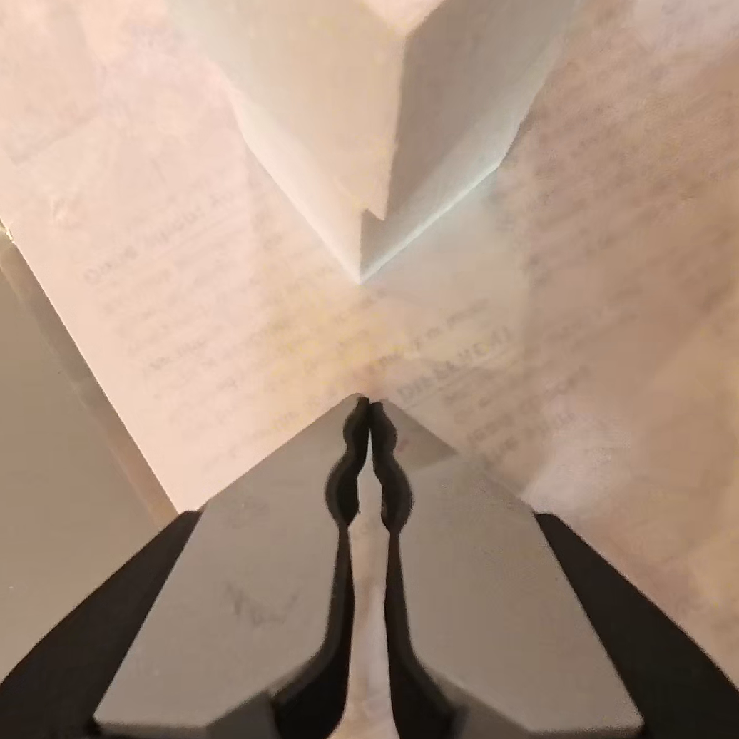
Prompt: Where along the depth axis is point 206,207, counting from the camera (centimetres)? Roughly is fine. Number only.
Response: 16

Prompt: From this vantage point, how far off is point 118,385 (centimetres)? Roughly is fine. Number only.
Response: 15

Prompt: Length of the straight line joining point 44,52 and point 439,319 (centimetres)? Roughly is fine. Number only.
Response: 12

Prompt: Report the depth value at point 720,143. Use centimetres. Roughly is fine. Number only.
Response: 16

